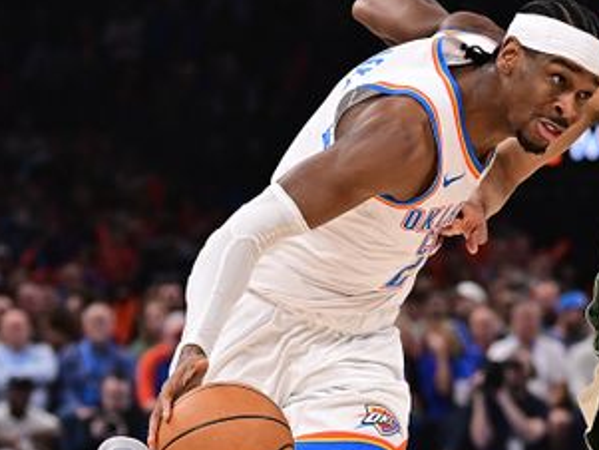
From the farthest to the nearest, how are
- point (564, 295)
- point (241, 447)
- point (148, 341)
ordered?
point (564, 295), point (148, 341), point (241, 447)

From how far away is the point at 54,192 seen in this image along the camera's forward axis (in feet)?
68.6

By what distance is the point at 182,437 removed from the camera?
175 inches

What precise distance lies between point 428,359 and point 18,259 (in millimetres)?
5426

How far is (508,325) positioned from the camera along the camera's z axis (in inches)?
633

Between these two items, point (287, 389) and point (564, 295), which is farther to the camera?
point (564, 295)

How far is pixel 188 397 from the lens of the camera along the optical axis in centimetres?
445

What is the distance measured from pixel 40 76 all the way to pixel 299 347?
57.0 ft

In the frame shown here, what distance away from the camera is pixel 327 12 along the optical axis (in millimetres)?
21788

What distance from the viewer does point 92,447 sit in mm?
14791

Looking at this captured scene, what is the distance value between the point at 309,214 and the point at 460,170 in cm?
46

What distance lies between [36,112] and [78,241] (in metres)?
2.21

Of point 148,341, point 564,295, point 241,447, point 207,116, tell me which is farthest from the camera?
point 207,116

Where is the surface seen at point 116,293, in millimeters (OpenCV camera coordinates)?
(-1459, 551, 18058)

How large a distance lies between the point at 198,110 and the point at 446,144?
17082 mm

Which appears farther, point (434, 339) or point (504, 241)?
point (504, 241)

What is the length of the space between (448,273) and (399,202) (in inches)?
593

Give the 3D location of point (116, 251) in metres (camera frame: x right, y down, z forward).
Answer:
(-1.58, 0.23, 19.52)

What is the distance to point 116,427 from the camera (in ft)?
47.7

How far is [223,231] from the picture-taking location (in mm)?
4375

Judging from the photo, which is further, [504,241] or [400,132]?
[504,241]

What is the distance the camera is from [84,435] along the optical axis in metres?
14.8

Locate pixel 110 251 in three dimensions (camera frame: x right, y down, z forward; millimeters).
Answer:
(-1627, 235, 19529)
